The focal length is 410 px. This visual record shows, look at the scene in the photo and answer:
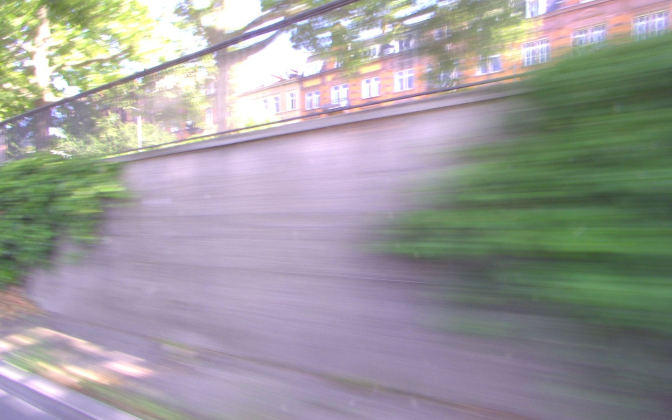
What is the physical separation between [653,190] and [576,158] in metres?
0.39

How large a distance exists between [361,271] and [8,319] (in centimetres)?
526

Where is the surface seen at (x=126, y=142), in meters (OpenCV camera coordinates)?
(-2.73, -0.84, 5.55)

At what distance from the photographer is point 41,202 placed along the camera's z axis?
590cm

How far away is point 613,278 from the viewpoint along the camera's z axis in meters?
2.00

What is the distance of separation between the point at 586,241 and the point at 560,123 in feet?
2.27

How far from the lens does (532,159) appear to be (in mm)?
2337

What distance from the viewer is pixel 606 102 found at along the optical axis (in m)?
2.22

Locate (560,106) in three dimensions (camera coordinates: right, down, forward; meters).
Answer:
(1.27, -0.56, 2.29)

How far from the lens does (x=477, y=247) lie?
240 centimetres

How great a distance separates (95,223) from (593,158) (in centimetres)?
573

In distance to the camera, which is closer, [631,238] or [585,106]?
[631,238]

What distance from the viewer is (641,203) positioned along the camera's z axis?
6.45 ft

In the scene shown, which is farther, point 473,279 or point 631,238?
point 473,279

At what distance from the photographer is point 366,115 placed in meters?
3.25

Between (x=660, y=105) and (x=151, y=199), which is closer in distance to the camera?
(x=660, y=105)

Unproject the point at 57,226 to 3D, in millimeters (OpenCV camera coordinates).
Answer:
(-4001, 236, 6132)

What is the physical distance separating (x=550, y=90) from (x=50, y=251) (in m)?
6.81

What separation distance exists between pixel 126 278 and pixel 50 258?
6.23ft

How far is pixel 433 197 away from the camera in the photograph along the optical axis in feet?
8.71

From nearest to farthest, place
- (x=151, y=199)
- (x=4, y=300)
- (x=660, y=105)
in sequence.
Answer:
1. (x=660, y=105)
2. (x=151, y=199)
3. (x=4, y=300)

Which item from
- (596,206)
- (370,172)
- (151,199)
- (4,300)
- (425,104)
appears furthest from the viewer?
(4,300)

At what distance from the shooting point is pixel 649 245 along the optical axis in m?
1.86
